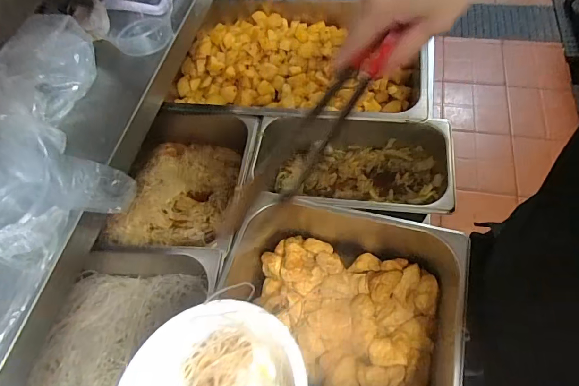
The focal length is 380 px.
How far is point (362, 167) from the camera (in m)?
0.587
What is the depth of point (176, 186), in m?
0.620
